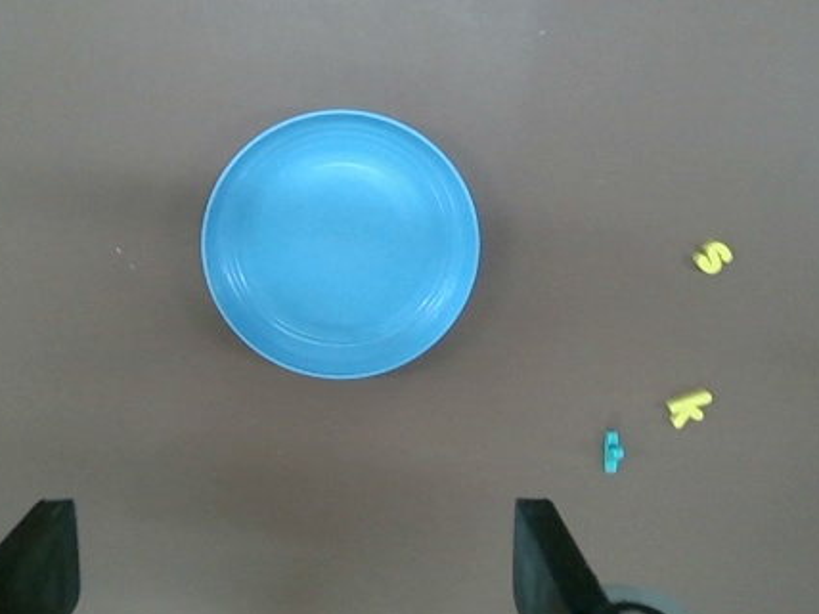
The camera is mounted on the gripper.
how do i move the hand so it points straight at the blue plate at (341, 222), left/right and up/down
Use a full sentence.
7 millimeters to the right and 38 millimeters up should do it.

What's the camera depth reading for the blue plate? Tell me briefly.
It's 542 millimeters away.

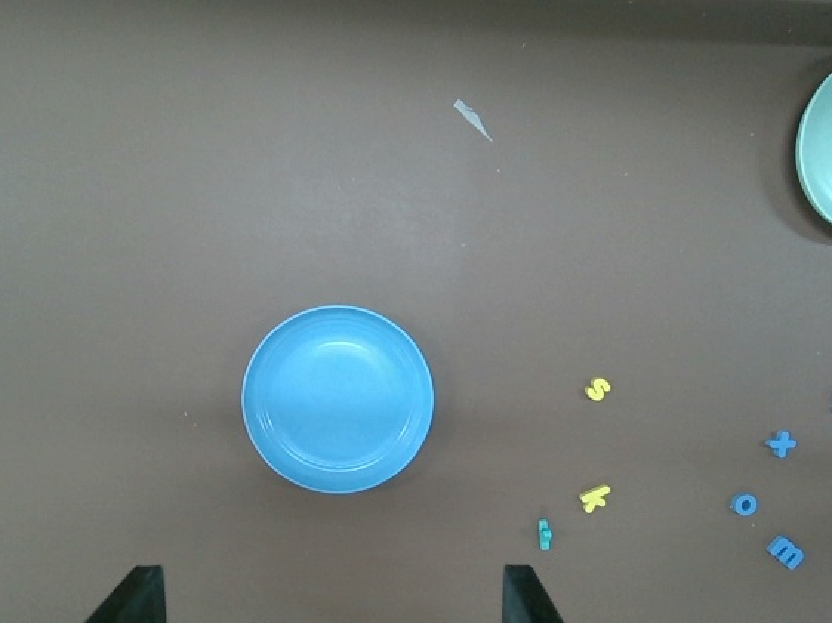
What's the camera depth reading for the blue plate at (339, 384)? Tell me briefly.
It's 609 millimeters away.

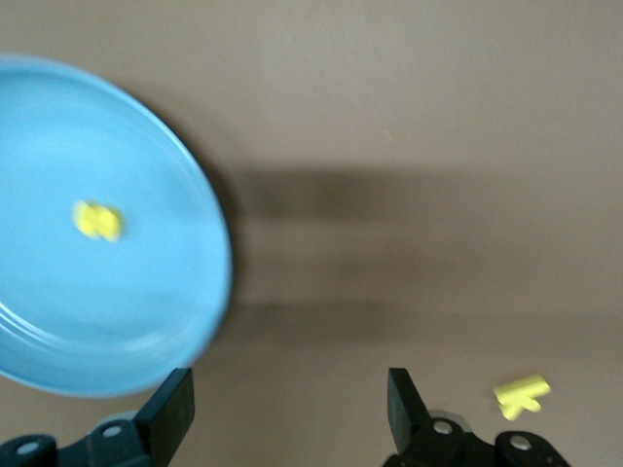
What's the camera depth reading for the blue plate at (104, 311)? Tell me briefly.
It's 243 millimeters away.

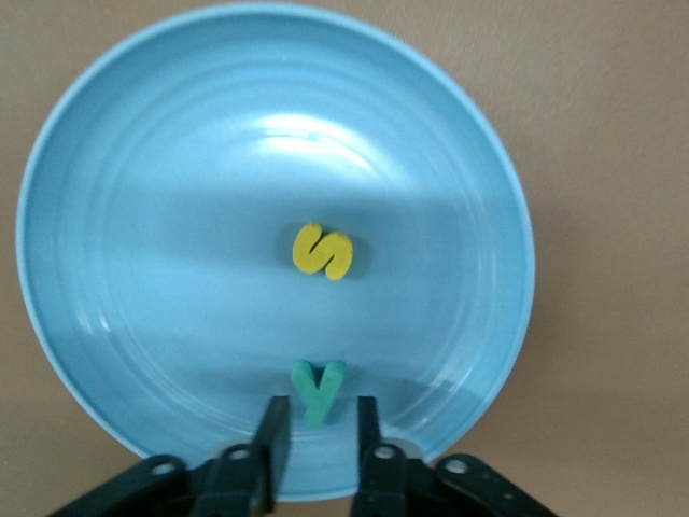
What's the camera depth reading for the blue plate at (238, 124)? Tell me briefly.
It's 162 millimeters away.

